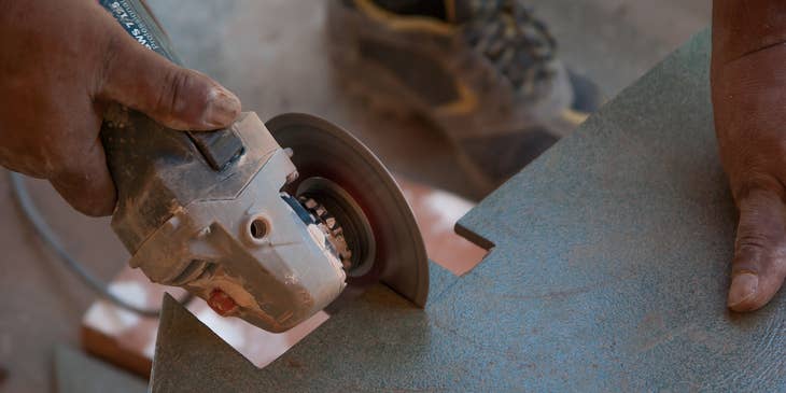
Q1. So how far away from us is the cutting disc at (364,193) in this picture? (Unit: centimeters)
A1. 59.5 cm.

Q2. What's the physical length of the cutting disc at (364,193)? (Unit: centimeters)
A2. 10.5 cm.

